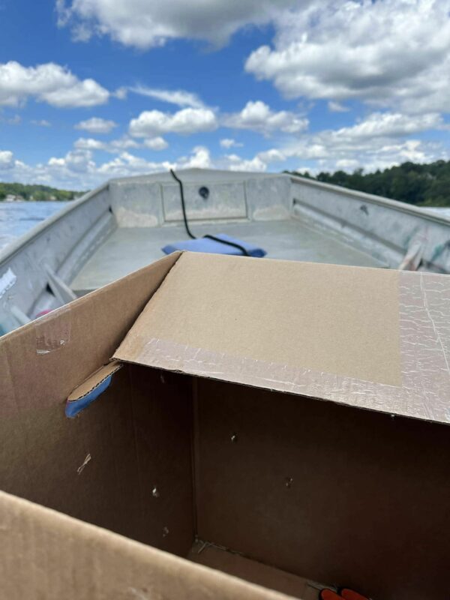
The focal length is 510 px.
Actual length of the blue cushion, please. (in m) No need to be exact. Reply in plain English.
My estimate is 0.4 m.
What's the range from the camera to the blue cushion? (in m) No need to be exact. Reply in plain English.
1.9 m from the camera.
